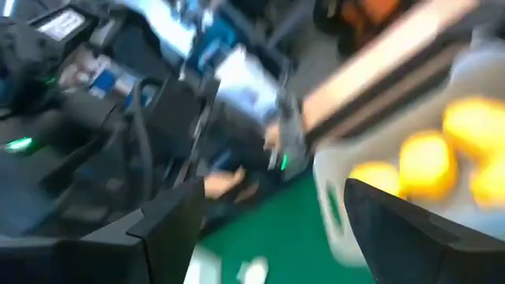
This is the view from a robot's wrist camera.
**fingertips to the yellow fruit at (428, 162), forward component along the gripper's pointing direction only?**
approx. 12.7 centimeters

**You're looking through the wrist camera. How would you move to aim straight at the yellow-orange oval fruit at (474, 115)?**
18.4 centimeters right / 0.1 centimeters up

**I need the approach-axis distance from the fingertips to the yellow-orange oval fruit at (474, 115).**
approx. 12.1 centimeters

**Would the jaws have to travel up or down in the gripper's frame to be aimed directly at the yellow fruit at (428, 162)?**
down

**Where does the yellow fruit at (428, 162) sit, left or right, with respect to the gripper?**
right

